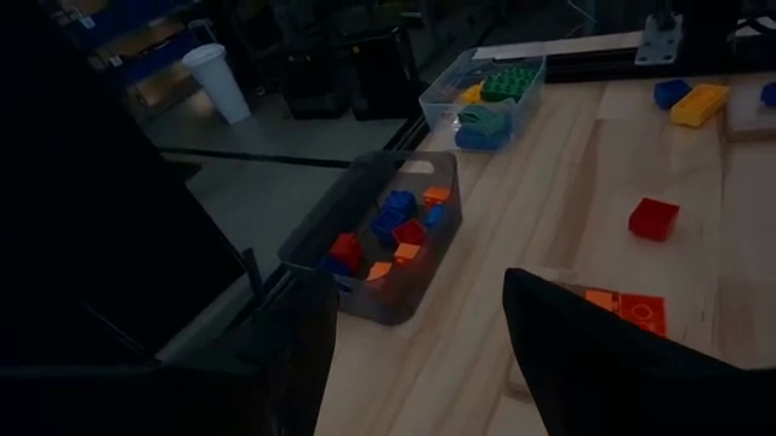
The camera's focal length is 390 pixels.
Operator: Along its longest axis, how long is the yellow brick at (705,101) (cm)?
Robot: 6.9 cm
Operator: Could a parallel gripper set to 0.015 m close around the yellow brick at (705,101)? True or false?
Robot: false
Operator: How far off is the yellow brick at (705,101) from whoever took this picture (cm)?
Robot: 47.4 cm
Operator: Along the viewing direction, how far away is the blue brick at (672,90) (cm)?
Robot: 50.9 cm
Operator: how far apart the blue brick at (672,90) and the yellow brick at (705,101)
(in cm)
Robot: 4.5 cm
